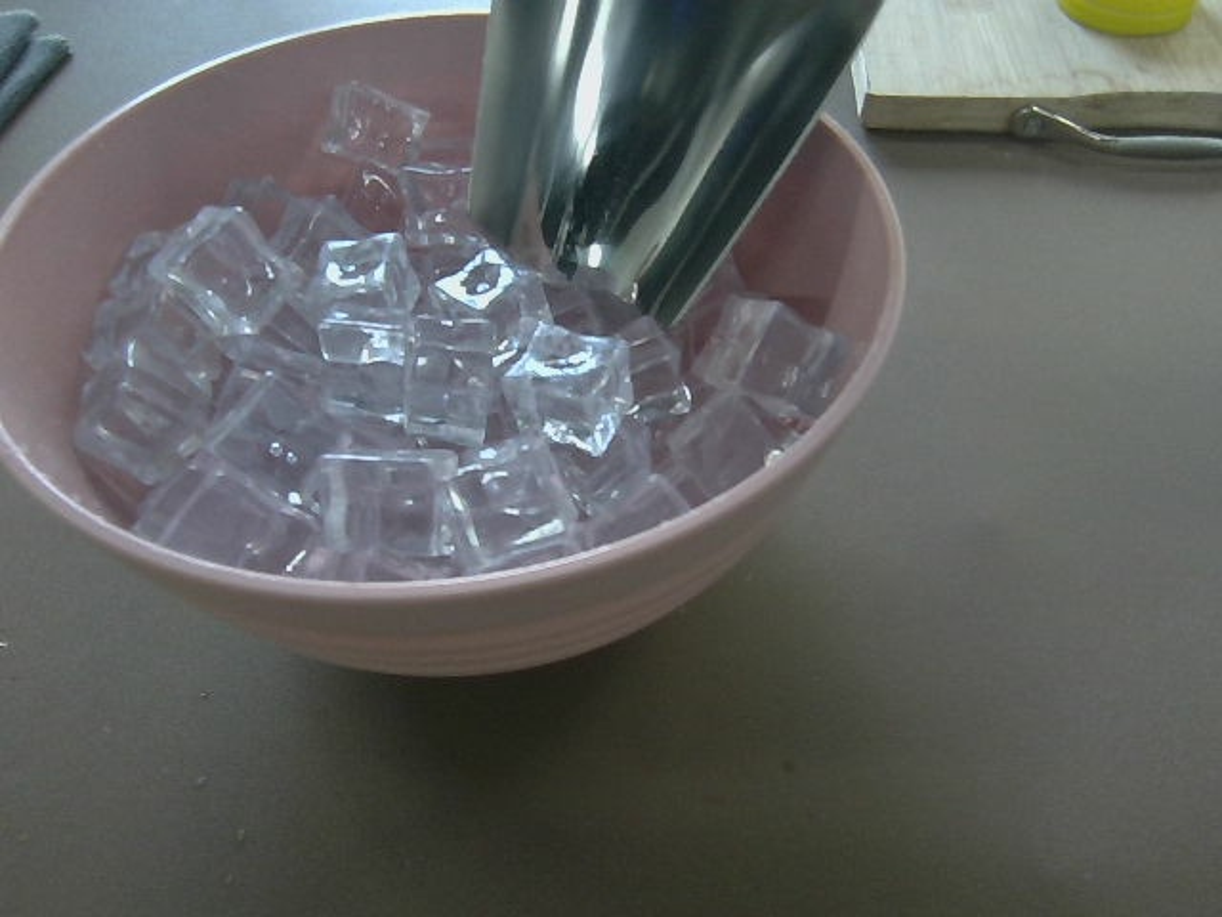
How far away does the scoop sit from the point where this was shot?
Answer: About 8.0 inches
What gripper opening do I need for the ice located at (375, 128)?
Answer: About 1.0 inches
Report the point-to-point distance between the ice located at (375, 128) and the scoop located at (638, 125).
Answer: About 3.7 inches
what depth is the ice located at (375, 128) at
Answer: About 10.1 inches
